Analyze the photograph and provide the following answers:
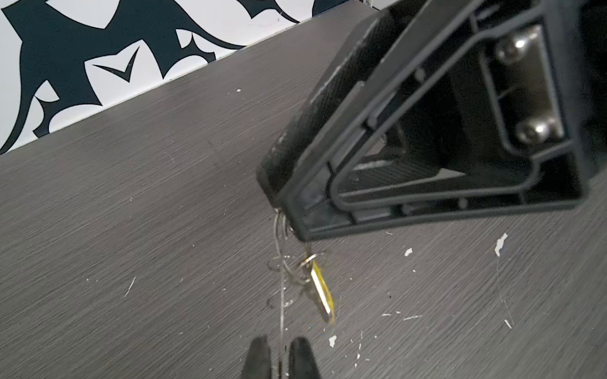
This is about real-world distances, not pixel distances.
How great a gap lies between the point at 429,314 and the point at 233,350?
21.3 centimetres

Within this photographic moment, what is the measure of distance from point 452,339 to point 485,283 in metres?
0.08

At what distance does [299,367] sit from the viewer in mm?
78

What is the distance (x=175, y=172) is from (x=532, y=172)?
0.46 meters

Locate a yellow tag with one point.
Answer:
(321, 294)

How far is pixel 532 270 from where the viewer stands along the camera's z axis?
39.8 centimetres

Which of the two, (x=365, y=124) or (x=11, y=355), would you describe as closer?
(x=365, y=124)

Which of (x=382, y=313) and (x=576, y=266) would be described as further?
(x=576, y=266)

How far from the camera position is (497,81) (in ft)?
0.31

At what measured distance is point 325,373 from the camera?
0.33 metres

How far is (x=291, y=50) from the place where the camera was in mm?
665

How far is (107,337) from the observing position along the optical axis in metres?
0.34

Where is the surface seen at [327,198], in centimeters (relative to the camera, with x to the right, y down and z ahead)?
(0.7, 0.2, 9.3)

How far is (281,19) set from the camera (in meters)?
0.72

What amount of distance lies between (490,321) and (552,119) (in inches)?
13.31

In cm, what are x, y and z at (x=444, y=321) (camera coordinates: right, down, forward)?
(14.8, 13.0, 36.5)

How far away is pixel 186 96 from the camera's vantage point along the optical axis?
580 mm

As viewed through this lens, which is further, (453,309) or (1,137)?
(1,137)
